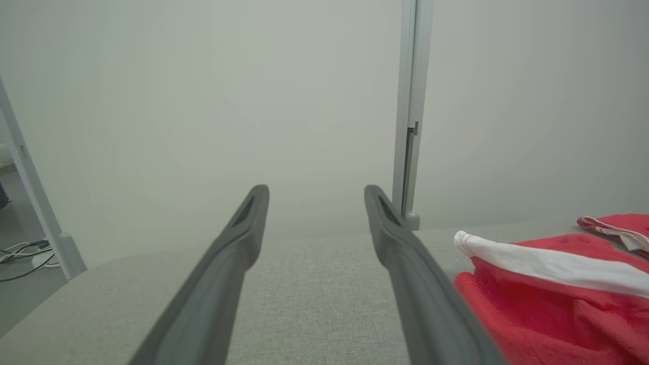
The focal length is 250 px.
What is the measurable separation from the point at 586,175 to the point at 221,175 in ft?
3.391

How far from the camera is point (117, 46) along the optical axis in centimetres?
53.3

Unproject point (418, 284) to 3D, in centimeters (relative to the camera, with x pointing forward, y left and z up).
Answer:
(6.3, -2.4, -2.8)

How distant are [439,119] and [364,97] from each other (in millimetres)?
203

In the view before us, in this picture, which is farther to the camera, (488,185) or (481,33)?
(488,185)

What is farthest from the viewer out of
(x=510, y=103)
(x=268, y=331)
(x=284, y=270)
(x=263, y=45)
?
(x=510, y=103)

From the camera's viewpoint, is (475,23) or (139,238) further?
(139,238)

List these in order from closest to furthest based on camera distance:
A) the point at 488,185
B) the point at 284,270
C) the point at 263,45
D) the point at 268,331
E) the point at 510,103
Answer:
the point at 268,331 < the point at 284,270 < the point at 263,45 < the point at 510,103 < the point at 488,185

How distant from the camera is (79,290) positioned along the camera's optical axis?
323 mm

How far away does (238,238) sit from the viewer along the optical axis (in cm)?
7.6

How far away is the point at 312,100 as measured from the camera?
1.945ft

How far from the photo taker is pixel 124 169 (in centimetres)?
63.0

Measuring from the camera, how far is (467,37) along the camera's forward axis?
56.2cm

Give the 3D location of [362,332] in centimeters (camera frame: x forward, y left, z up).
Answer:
(24.2, -3.7, -15.4)

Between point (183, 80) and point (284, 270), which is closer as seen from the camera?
point (284, 270)

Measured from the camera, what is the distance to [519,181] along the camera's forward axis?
690 mm

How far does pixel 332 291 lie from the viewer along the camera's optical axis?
29.6 cm

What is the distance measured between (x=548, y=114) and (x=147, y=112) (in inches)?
39.84

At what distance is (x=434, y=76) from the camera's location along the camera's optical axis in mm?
589

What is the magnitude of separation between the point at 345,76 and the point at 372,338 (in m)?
0.519

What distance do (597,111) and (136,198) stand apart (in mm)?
1263

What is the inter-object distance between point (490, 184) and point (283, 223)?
592 millimetres

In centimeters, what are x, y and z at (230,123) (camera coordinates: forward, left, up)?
(60.4, 22.9, 12.8)
